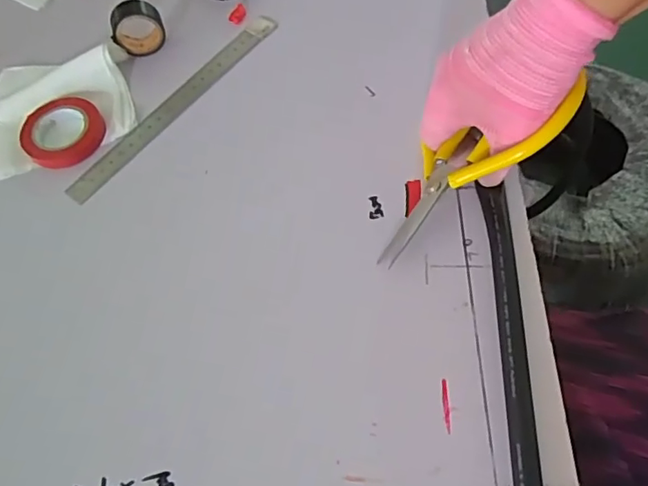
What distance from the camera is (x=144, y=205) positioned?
58.6cm

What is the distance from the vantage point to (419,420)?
0.514m

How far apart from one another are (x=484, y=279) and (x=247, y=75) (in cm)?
35.1

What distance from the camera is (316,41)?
0.533m

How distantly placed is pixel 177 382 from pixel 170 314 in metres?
0.074

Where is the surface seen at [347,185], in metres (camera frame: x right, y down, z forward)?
(0.026, -0.065, 0.590)

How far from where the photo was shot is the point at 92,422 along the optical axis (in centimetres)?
49.0

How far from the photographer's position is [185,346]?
0.553 meters

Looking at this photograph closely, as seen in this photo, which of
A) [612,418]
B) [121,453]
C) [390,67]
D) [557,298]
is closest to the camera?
[612,418]

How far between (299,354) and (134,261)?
0.687ft

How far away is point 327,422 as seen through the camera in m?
0.517

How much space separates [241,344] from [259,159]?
20.6cm

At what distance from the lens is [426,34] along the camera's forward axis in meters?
0.518

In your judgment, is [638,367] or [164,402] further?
[164,402]

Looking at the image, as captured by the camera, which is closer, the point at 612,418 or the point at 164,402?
the point at 612,418

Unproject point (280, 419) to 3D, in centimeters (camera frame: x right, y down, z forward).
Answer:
(-4.3, 17.4, 51.7)

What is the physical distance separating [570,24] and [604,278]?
27.04 inches

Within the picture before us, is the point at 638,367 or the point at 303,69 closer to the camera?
the point at 638,367

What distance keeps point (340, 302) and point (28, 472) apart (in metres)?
0.330

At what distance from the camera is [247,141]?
22.91 inches

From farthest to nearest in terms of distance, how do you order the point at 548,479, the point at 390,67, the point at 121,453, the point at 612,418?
the point at 390,67, the point at 121,453, the point at 612,418, the point at 548,479

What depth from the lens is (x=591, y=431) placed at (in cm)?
37.4

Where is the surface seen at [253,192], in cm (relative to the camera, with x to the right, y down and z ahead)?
(-8.0, -5.8, 59.5)
